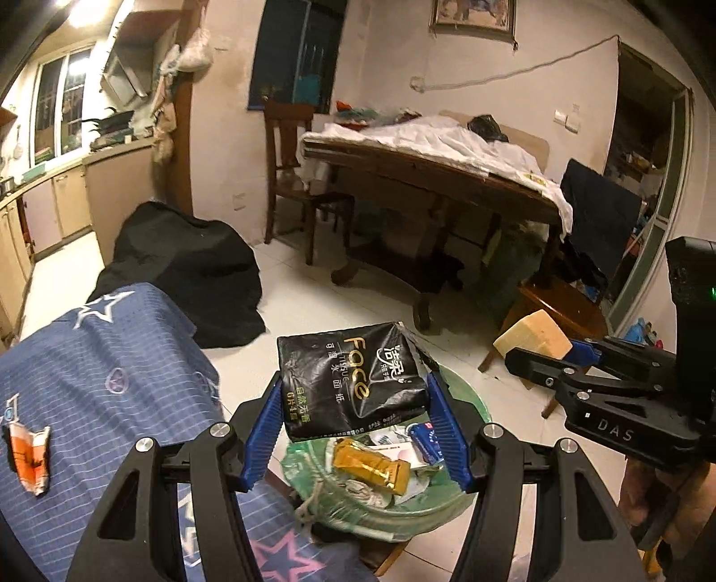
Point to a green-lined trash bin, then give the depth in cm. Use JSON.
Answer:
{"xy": [436, 506], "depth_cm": 21.7}

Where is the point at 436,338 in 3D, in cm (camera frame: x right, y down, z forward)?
(35.1, 14.0, 117.8)

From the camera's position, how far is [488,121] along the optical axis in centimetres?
116.3

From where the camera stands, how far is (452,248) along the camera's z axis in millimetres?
1728

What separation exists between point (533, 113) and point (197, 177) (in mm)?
1936

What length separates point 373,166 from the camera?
707 mm

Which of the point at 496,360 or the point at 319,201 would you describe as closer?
the point at 496,360

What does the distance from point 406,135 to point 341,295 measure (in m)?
0.808

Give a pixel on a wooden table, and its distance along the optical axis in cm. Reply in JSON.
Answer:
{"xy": [439, 179], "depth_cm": 61.0}

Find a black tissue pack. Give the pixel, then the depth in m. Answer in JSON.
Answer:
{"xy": [351, 383], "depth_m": 0.103}

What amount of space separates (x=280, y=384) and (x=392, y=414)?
0.044m

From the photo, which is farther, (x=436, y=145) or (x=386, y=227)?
(x=386, y=227)

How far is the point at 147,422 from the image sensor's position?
0.215 metres

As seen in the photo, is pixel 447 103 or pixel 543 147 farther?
pixel 447 103

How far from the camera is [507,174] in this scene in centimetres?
63.9

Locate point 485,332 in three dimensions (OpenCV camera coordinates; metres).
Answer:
(0.631, 0.128, 1.255)

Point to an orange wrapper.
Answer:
(29, 457)

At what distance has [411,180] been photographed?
2.151 ft

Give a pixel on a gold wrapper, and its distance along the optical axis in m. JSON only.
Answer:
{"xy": [372, 466], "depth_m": 0.309}

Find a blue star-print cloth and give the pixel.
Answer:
(103, 385)

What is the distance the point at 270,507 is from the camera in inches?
7.38

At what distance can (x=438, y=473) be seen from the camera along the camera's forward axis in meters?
0.357

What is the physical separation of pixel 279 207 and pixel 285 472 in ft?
5.552
